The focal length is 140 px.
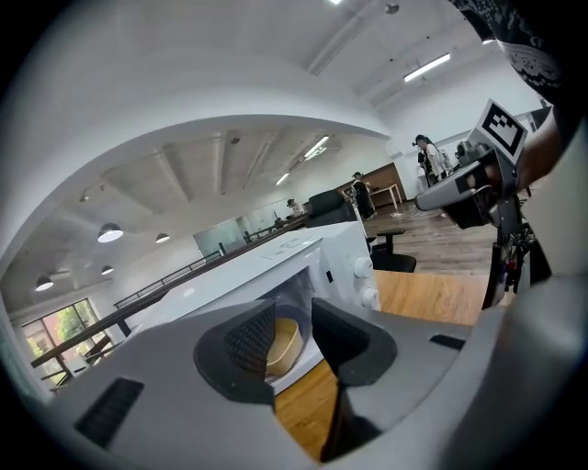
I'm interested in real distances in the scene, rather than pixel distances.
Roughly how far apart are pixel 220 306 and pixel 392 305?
0.391 m

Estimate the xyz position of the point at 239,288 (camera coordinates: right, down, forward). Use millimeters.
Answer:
(-71, 76, 165)

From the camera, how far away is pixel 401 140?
285.3 cm

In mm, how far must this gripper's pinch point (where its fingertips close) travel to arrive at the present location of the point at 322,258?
140

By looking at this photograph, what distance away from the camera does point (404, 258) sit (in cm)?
89.9

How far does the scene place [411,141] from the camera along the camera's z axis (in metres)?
2.674

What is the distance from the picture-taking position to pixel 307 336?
10.52 inches

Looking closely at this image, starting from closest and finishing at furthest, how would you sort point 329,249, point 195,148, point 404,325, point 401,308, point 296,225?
point 404,325, point 329,249, point 401,308, point 296,225, point 195,148

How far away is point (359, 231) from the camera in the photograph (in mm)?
252

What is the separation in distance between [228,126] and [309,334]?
5.489 ft

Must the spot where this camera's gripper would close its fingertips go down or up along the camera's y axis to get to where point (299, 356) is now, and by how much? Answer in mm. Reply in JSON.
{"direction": "down", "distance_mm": 202}

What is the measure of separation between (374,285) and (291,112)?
192.2 centimetres

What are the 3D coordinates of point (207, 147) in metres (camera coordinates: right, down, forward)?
(-2.194, -2.109, 2.840)

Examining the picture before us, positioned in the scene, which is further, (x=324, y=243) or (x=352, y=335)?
(x=324, y=243)

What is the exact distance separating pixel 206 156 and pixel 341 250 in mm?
4336

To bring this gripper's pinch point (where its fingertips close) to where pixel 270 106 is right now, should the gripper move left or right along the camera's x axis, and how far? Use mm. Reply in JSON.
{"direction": "left", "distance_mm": 273}

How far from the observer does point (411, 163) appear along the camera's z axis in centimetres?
298.5

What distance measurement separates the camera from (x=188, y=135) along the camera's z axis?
0.928m

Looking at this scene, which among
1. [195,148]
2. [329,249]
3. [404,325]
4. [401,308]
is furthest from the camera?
[195,148]

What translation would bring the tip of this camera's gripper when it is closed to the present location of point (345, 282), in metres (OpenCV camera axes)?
(0.087, 0.042, 0.126)

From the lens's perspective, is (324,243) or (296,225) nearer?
(324,243)

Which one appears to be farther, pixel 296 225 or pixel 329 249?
pixel 296 225

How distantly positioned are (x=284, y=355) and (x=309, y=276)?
0.510 feet

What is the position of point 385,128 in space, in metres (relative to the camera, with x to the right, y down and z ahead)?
(2.658, -3.003, 3.043)

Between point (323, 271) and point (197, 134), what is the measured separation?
1553 millimetres

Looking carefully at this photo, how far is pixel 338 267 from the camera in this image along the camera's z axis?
235 mm

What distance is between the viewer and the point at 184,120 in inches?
30.59
